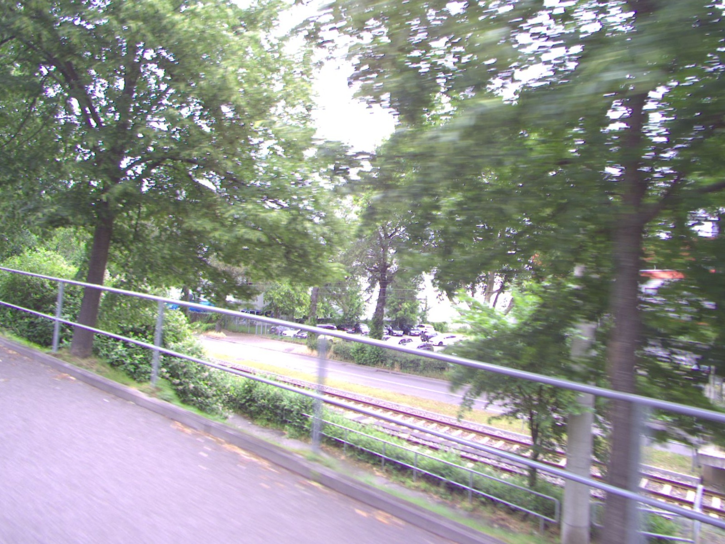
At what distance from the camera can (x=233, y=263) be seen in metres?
7.83

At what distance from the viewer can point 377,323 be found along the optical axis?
36.6 m

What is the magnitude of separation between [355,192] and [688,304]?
2932mm

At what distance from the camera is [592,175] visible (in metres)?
2.91

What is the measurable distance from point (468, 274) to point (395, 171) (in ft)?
4.36

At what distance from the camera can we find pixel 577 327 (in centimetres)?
362

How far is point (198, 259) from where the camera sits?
23.7 ft

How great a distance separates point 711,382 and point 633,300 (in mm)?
1101

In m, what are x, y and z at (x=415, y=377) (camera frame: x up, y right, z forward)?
(-7.48, 3.92, 32.72)

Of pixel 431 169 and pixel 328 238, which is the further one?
pixel 328 238

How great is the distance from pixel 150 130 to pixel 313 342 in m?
36.0

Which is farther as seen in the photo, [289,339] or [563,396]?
[289,339]

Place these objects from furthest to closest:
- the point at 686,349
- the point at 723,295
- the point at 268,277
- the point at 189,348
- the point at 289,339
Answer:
the point at 289,339 → the point at 189,348 → the point at 268,277 → the point at 686,349 → the point at 723,295

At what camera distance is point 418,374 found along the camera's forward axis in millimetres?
32875

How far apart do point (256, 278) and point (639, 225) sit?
277 inches

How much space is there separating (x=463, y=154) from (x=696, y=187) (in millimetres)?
1419

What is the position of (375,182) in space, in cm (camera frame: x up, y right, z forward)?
(69, 11, 361)

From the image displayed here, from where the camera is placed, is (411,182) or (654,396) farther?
(654,396)

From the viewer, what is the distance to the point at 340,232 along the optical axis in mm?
6876

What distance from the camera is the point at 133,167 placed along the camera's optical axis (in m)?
6.93

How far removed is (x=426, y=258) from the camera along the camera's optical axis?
16.0 ft

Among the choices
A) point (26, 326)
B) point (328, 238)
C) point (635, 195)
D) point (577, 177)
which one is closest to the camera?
point (635, 195)

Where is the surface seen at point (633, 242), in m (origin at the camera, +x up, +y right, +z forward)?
(0.20, 1.84, 2.97)
